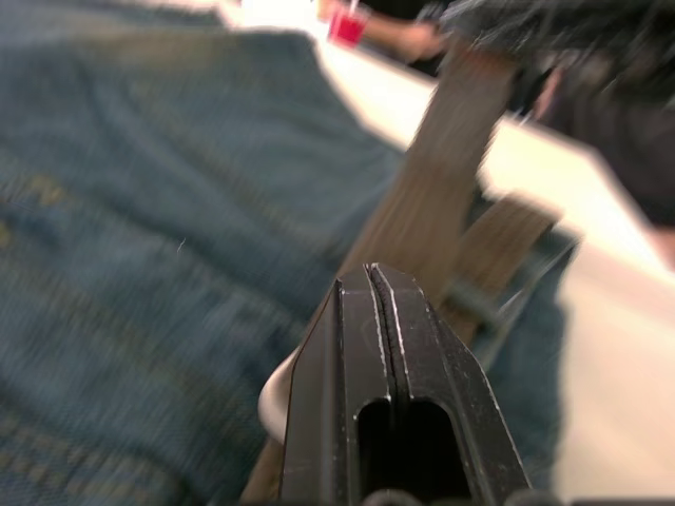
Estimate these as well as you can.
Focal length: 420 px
What is the depth value of the spot at pixel <303, 380>? Reply in plain English.
Answer:
In this image, the depth of the spot at pixel <303, 380> is roughly 0.06 m.
What is the distance between the camera and the spot at pixel <23, 322>? Reply in plain English.
Answer:
Looking through the camera, the spot at pixel <23, 322> is about 0.11 m away.
For this image, is the spot at pixel <559, 345> less than 0.1 m away from the camera?
Answer:
no
I'd like the distance from the camera to the spot at pixel <155, 198>. Reply in plain English.
Answer:
The picture puts the spot at pixel <155, 198> at a depth of 0.17 m.
distance from camera to the spot at pixel <203, 323>? Reply in plain English.
Answer:
Along the camera's viewing axis, the spot at pixel <203, 323> is 0.13 m out.
